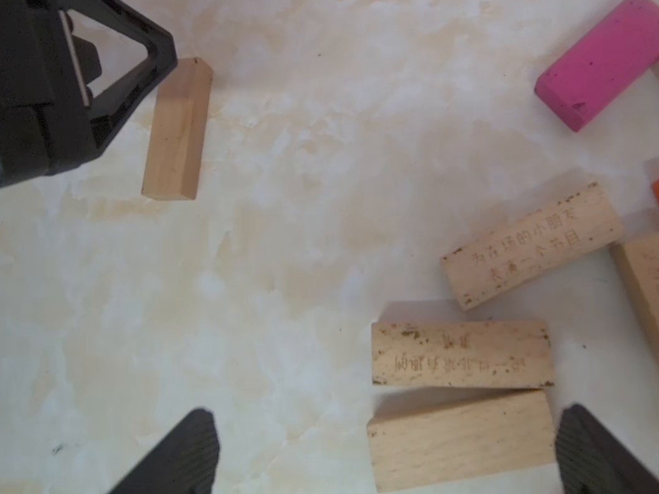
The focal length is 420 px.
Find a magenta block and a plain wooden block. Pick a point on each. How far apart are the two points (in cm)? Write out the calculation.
Magenta block: at (635, 35), depth ≈ 19.2 cm
Plain wooden block: at (494, 435), depth ≈ 16.9 cm
Gap across the image ≈ 17.3 cm
Depth gap = 19.2 - 16.9 = 2.3 cm
Distance = sqrt(gap across the image^2 + depth gap^2) = sqrt(17.3^2 + 2.3^2) = 17.5 cm
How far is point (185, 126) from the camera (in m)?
0.23
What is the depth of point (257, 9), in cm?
25.4
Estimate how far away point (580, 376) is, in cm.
18.0
